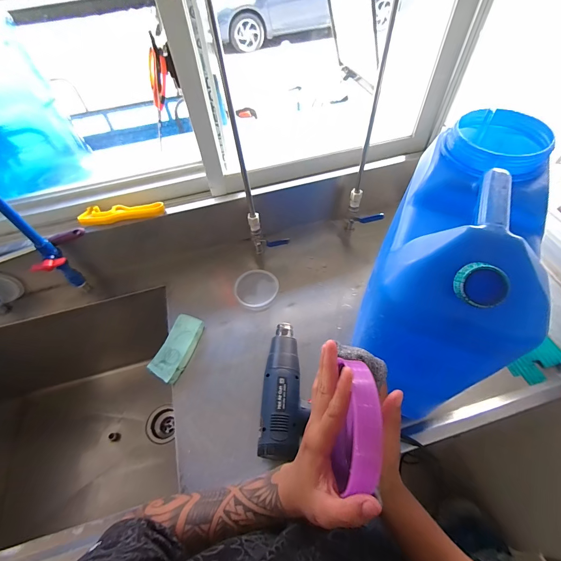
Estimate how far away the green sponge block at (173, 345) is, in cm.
67.6
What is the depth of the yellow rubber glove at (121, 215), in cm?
72.4
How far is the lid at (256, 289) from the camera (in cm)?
76.0
